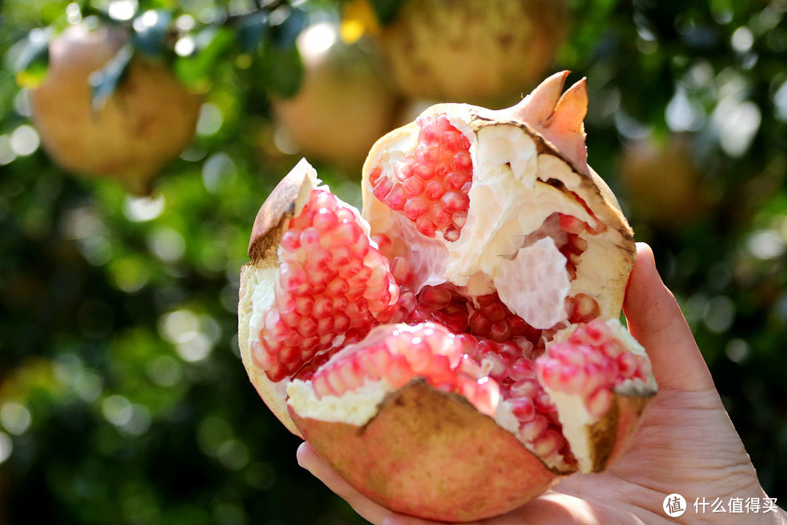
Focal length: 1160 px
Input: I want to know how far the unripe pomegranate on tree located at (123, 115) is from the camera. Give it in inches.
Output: 24.5
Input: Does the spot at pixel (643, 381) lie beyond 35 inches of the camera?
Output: no
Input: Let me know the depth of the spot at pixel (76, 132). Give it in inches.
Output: 25.1
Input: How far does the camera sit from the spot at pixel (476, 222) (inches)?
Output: 17.0
